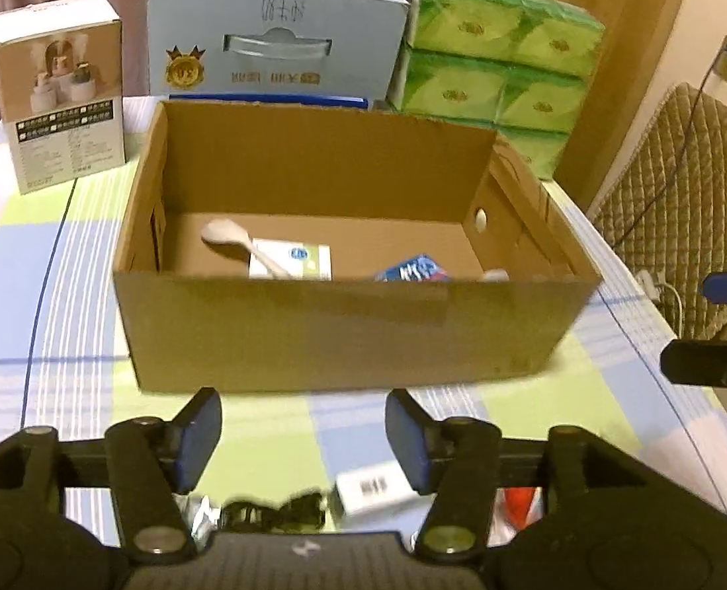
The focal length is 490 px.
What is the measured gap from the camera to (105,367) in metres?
0.338

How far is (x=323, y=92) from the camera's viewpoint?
51.4cm

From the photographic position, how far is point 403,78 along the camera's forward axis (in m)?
0.516

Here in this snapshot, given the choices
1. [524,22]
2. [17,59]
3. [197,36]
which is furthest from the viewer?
[524,22]

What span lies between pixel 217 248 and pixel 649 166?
90.9cm

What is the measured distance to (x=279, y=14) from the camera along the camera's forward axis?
1.410ft

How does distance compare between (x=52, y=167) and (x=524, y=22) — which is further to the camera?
(x=524, y=22)

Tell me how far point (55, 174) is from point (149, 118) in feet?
0.569

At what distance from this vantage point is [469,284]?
0.985 feet

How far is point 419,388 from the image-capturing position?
1.300 feet

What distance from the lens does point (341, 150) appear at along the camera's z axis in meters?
0.450

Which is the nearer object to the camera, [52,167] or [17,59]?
[17,59]

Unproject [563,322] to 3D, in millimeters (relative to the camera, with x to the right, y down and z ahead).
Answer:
(157, 22, 365)

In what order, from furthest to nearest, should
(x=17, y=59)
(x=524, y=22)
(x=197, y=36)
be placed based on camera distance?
(x=524, y=22)
(x=197, y=36)
(x=17, y=59)

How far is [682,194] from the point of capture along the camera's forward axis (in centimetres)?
84.0

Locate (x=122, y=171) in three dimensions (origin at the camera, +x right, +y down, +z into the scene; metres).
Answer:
(-0.270, -0.140, 0.497)

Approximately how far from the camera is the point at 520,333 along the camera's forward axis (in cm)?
36.2

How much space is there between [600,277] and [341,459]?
9.07 inches

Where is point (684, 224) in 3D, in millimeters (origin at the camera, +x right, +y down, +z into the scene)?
(659, -135, 844)

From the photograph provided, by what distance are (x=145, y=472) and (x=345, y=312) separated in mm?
224

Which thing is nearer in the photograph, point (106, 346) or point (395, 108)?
point (106, 346)

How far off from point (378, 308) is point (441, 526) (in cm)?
23.5

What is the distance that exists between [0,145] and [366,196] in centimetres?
46.7
